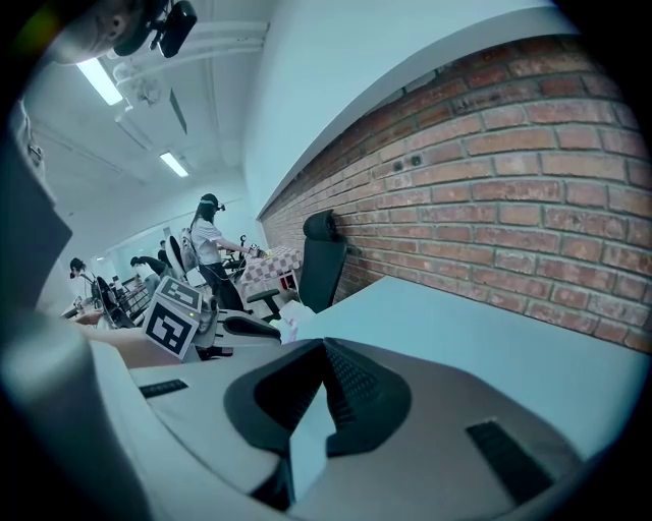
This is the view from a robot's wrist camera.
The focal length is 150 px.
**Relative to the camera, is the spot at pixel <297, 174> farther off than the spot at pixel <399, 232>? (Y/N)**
Y

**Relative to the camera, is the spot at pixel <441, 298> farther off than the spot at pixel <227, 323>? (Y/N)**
Y

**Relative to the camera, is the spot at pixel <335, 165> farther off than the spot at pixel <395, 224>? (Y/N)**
Y

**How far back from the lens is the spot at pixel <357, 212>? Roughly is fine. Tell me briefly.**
Estimated at 71 cm.

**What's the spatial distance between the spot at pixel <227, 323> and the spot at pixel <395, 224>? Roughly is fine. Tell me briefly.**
Close to 58 cm.

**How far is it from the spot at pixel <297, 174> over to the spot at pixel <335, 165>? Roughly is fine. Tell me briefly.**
Just about 52 cm.

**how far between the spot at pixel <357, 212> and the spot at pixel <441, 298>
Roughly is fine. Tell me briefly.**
Just about 51 cm.

